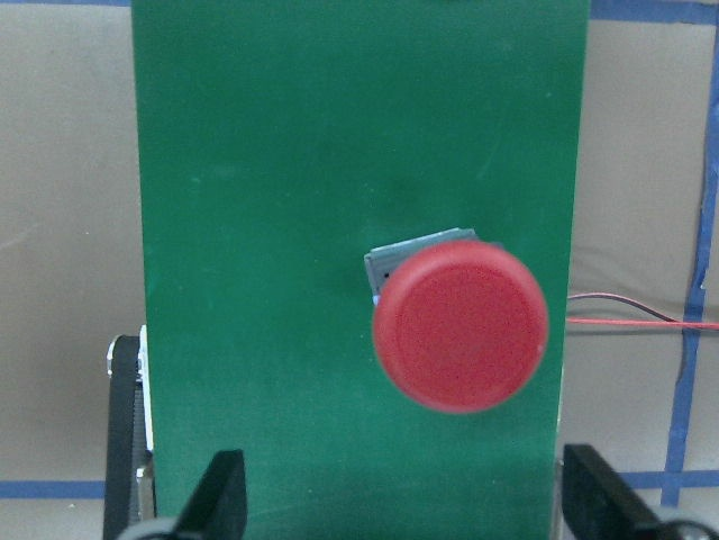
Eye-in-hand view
(1) alignment move for the red button?
Solution: Right by 0.015m, up by 0.045m.
